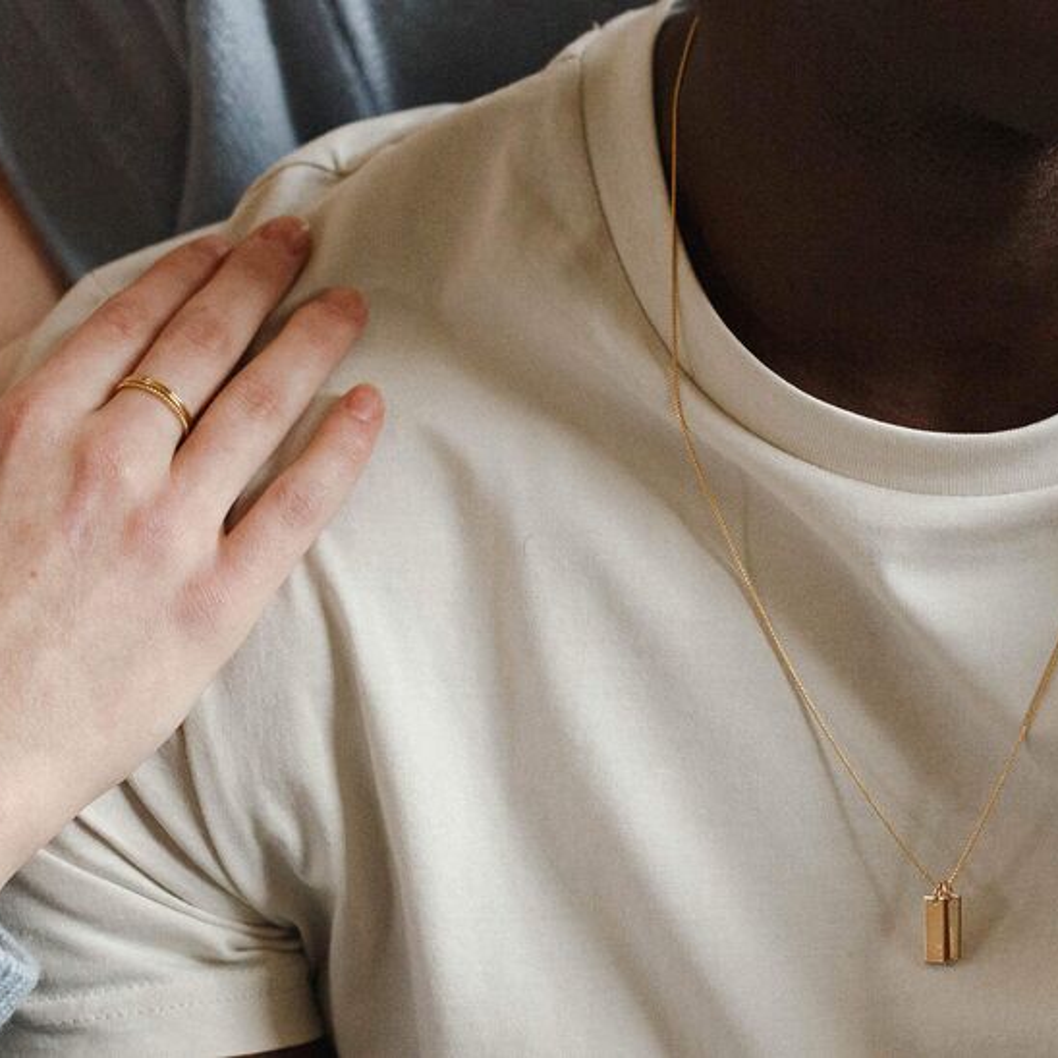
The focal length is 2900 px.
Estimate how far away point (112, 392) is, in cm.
75.4
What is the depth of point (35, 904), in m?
0.737
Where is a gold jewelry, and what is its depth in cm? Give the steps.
Pixel: (941, 889)
Edges: (686, 39), (956, 958)
Size in pixels = √((956 − 686)² + (958 − 39)²) = 958 px
Real size ≈ 23.5 cm
Depth = focal length × real size / size in pixels = 2900 × 23.5 / 958 = 71.1 cm
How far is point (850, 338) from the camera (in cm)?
71.1
